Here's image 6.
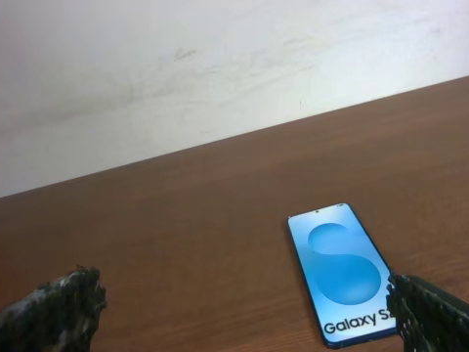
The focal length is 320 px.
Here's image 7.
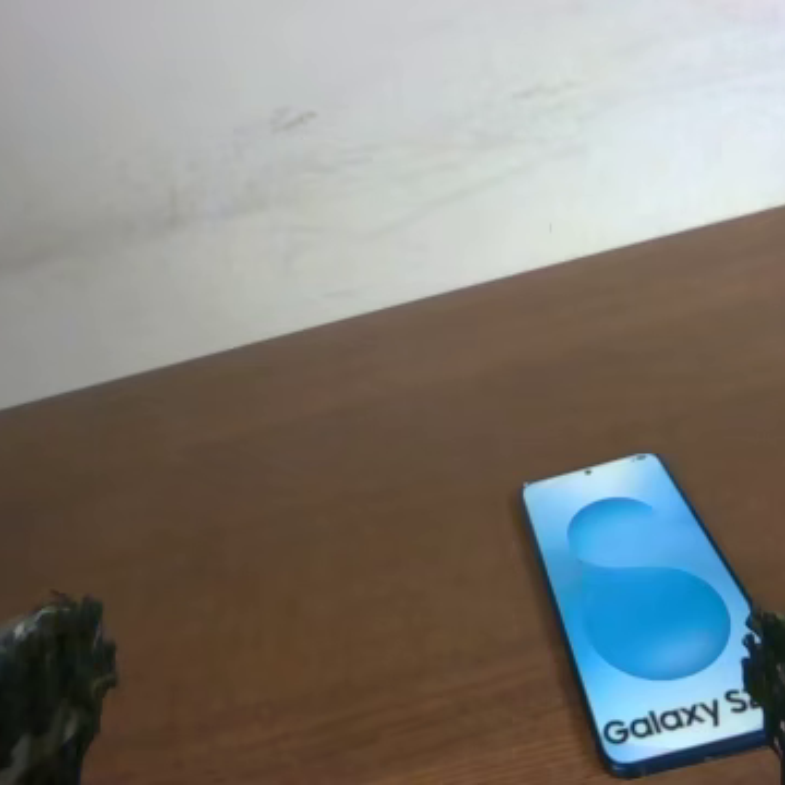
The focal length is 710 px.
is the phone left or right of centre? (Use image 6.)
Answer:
right
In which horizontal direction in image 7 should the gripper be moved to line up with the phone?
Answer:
right
